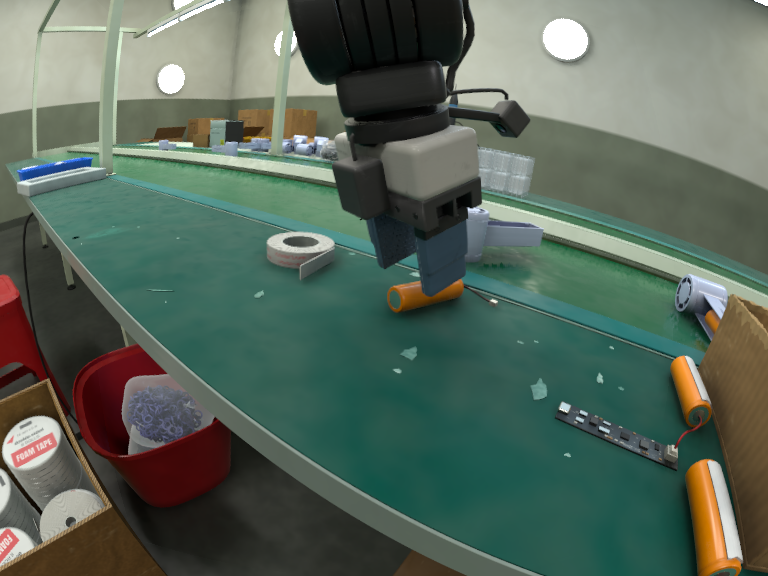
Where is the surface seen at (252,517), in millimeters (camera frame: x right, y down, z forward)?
(-337, 588, 780)

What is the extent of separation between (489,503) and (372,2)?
0.809 ft

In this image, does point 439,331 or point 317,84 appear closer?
point 439,331

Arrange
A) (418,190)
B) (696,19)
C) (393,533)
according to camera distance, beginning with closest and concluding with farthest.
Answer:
(393,533) < (418,190) < (696,19)

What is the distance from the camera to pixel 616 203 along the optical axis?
2605mm

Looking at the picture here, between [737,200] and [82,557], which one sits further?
[737,200]

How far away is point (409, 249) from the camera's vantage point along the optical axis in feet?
1.039

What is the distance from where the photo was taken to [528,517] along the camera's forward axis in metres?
0.132

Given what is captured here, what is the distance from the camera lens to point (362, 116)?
0.691 feet

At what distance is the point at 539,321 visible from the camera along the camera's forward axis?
1.022 ft

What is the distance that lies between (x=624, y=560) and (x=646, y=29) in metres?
3.542

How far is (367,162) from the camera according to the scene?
0.710 feet

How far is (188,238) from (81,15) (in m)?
4.642

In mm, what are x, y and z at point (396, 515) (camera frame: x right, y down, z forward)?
(5, 94, 134)

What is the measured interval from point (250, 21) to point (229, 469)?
540.0 cm

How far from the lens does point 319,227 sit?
19.29 inches

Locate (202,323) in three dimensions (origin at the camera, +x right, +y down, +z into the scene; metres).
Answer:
(-0.132, 0.026, 0.246)

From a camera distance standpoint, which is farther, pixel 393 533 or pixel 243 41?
pixel 243 41

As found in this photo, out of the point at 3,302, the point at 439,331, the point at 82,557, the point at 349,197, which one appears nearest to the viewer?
the point at 349,197

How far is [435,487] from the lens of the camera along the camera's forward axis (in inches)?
5.81

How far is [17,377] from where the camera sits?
910mm

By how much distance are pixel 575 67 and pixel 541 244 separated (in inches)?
112.89

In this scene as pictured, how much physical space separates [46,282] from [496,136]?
3653 mm
